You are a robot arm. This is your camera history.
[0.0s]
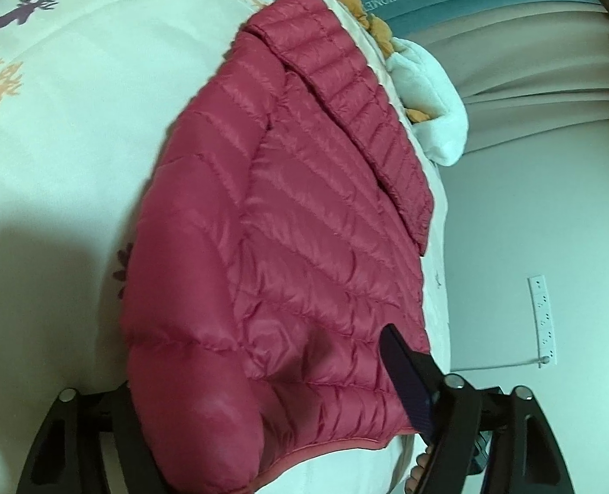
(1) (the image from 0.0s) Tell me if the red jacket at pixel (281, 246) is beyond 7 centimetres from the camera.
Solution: Yes
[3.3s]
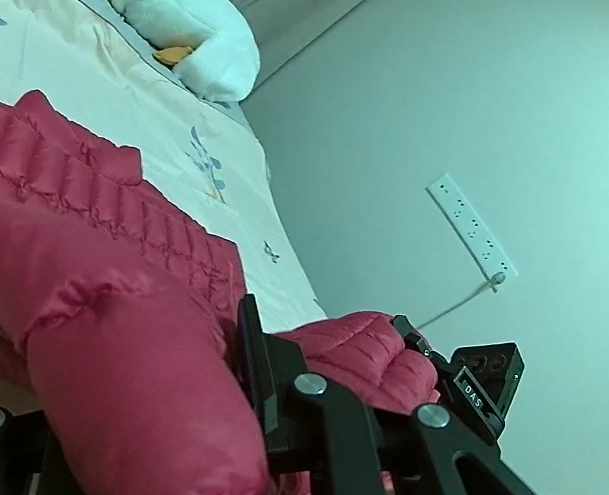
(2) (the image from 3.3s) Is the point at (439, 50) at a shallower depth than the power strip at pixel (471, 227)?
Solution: No
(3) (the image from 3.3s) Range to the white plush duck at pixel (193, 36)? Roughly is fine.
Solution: That's 83 centimetres.
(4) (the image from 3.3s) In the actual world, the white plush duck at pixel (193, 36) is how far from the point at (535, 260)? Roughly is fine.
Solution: Roughly 114 centimetres.
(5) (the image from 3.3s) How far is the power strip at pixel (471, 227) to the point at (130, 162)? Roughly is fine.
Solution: Looks like 107 centimetres.
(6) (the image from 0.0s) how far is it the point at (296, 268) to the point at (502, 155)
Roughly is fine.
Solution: Best guess: 180 centimetres.
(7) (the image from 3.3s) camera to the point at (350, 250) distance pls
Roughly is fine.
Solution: I'd say 138 centimetres.
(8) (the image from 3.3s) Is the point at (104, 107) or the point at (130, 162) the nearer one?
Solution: That would be the point at (130, 162).
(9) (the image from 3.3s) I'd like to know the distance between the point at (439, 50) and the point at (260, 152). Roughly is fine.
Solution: ~91 centimetres
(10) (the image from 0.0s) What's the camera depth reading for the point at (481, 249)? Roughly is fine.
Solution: It's roughly 114 centimetres from the lens.
